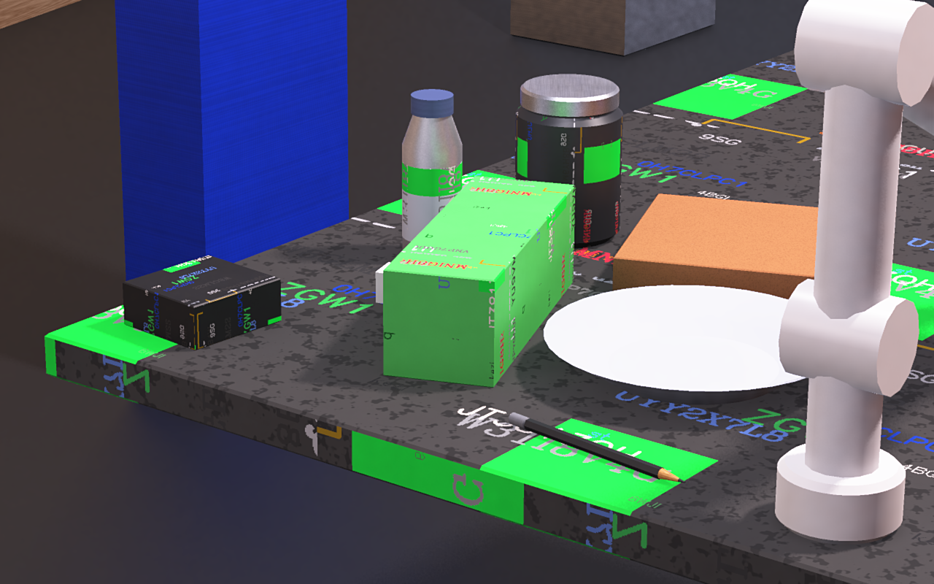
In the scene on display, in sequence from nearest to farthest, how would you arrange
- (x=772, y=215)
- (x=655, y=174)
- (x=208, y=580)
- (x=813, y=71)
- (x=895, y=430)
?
(x=813, y=71) < (x=895, y=430) < (x=772, y=215) < (x=655, y=174) < (x=208, y=580)

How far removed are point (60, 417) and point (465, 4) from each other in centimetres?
231.8

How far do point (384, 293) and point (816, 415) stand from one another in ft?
1.087

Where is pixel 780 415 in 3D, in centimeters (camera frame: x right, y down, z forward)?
(19.1, 7.5, 159.0)

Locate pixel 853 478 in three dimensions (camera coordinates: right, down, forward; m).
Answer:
(0.210, 0.101, 1.412)

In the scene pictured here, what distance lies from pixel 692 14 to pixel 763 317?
3.501 meters

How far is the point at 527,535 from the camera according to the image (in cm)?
294.3

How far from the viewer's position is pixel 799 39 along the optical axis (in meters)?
1.347

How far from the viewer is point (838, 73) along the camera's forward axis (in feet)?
4.400

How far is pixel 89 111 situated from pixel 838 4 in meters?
3.376

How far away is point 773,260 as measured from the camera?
1.770 metres

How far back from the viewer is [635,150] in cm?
212.5

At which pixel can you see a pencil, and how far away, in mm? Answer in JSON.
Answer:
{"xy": [592, 447], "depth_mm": 1526}

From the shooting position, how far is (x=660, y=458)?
1526 mm

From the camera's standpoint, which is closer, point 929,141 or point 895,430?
point 895,430

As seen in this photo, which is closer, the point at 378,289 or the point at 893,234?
the point at 893,234

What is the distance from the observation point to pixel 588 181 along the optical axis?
1.866 metres

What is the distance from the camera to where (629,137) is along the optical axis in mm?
2161
